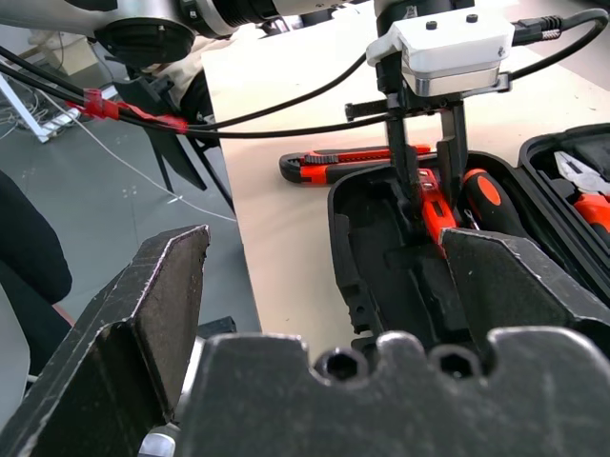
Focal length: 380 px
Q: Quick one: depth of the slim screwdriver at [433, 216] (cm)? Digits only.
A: 26.0
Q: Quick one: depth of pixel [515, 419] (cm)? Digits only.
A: 4.1
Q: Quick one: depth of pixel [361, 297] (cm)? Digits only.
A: 22.4
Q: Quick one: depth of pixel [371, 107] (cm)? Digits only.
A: 25.2
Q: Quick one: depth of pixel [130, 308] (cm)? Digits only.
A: 6.0
